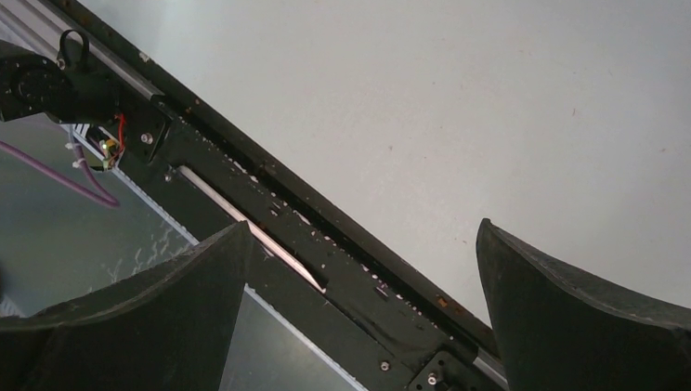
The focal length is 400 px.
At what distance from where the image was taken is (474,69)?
36.0cm

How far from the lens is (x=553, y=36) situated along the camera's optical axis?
330 mm

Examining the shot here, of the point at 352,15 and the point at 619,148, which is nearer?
the point at 619,148

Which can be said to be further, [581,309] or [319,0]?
[319,0]

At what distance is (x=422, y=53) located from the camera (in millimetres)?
375

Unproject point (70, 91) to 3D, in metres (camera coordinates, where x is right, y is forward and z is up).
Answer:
(-0.302, 0.449, 0.115)

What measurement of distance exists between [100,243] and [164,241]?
4.84 inches

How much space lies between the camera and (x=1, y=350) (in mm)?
50

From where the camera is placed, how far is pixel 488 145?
0.37m

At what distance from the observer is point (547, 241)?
36.0cm

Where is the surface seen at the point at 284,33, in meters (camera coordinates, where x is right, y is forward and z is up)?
(-0.065, 0.427, 0.173)

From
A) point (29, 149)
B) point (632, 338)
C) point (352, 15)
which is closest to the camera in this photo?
point (632, 338)

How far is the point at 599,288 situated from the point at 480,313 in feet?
1.10

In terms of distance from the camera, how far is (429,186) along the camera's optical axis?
1.294ft

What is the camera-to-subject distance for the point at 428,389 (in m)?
0.43

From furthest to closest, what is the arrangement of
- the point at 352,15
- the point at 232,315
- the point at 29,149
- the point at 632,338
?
1. the point at 29,149
2. the point at 352,15
3. the point at 232,315
4. the point at 632,338

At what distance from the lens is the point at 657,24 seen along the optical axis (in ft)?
0.99

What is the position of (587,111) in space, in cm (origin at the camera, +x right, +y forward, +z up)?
(20.8, 33.0, 7.2)

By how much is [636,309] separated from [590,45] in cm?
33.0

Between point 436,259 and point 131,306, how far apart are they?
35.5 centimetres

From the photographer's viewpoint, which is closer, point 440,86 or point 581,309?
point 581,309

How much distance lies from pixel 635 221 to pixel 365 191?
248 millimetres

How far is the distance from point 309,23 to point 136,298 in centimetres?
38.8
